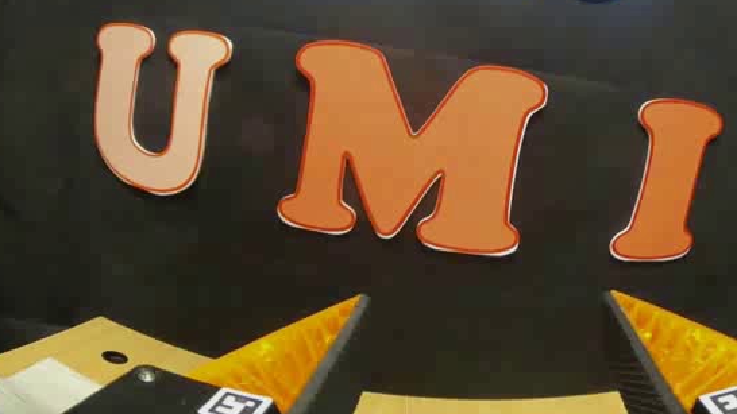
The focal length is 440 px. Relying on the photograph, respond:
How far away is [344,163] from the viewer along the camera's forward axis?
561 millimetres

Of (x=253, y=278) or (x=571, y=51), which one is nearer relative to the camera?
(x=571, y=51)

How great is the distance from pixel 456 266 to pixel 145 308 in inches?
22.45

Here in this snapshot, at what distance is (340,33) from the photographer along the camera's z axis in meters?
0.516

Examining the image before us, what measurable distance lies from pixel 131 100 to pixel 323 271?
1.334 feet

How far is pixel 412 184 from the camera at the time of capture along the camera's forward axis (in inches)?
21.93

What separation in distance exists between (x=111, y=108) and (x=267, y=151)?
0.291 metres

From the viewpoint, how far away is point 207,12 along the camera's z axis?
0.532m

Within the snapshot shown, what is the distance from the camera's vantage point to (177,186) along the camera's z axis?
60.8cm

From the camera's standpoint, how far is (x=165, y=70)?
56.4cm

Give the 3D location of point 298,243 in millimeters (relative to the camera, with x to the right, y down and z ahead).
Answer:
(-99, 61, 607)

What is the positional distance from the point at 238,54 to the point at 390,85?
8.64 inches

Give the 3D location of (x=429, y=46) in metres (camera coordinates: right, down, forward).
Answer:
(0.073, -0.229, 0.507)

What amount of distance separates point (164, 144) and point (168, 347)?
461 millimetres

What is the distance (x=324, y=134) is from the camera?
0.550 meters

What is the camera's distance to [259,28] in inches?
20.76

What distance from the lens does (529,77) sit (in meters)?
0.498

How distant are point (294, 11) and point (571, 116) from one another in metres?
0.407

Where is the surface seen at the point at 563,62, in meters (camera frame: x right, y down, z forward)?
(0.252, -0.211, 0.491)
